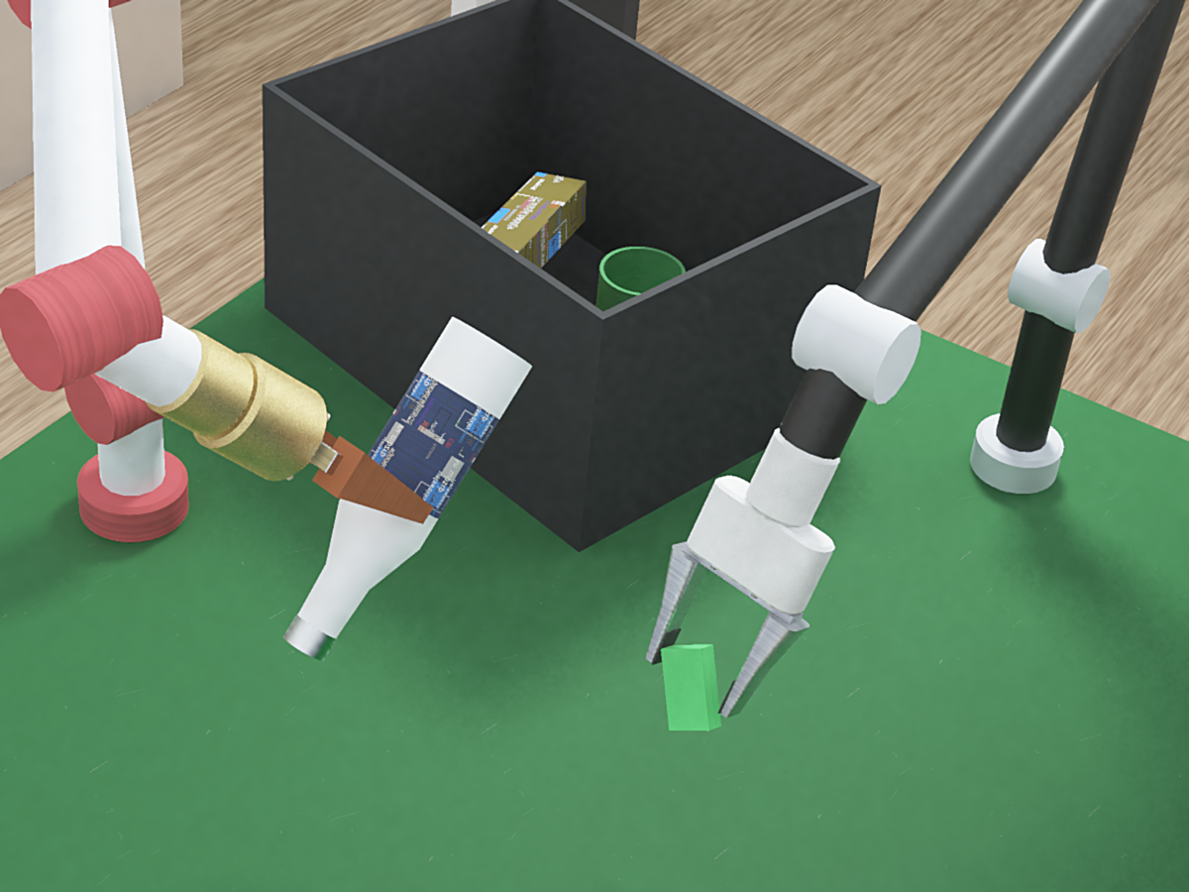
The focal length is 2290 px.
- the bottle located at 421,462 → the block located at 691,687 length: 0.2 m
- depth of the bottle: 1.4 m
